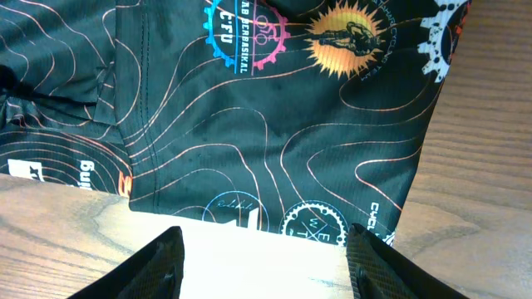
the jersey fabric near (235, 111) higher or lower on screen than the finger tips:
Higher.
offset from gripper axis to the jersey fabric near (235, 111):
1 in left and 1 in up.
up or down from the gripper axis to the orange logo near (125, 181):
Down.
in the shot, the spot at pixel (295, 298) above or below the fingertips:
Below.
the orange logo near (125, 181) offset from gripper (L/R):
4 in left.
